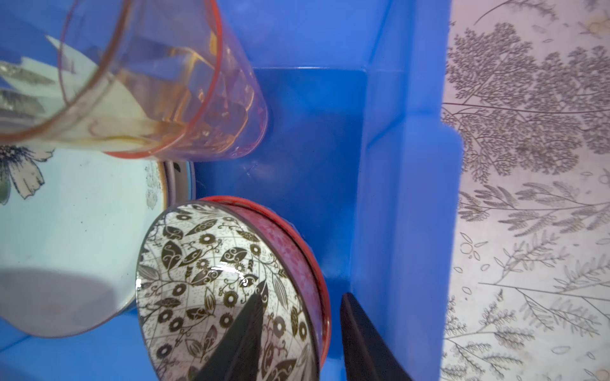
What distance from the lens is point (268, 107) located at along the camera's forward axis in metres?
0.176

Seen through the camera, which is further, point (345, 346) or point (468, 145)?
point (468, 145)

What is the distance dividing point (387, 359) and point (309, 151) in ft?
0.437

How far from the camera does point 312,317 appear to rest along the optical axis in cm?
8.3

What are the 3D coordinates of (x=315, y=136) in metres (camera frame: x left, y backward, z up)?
(-0.011, -0.171, 0.037)

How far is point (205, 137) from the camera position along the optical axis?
0.332 feet

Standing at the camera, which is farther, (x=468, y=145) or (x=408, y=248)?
(x=468, y=145)

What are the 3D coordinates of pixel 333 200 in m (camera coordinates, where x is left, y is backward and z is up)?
(-0.026, -0.169, -0.011)

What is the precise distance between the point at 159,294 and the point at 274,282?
72mm

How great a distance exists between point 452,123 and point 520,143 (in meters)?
0.047

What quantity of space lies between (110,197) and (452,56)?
283 millimetres

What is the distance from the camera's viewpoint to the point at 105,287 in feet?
0.541

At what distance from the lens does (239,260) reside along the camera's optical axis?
0.500 ft

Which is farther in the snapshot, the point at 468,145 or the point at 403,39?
the point at 468,145

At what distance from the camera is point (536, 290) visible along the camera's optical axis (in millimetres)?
153

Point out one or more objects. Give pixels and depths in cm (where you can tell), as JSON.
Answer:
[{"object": "black-floral bowl", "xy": [198, 264], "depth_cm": 14.9}, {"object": "clear pink tumbler", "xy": [159, 83]}]

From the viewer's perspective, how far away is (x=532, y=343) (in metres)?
0.153

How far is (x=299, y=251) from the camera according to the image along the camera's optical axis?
0.103 metres
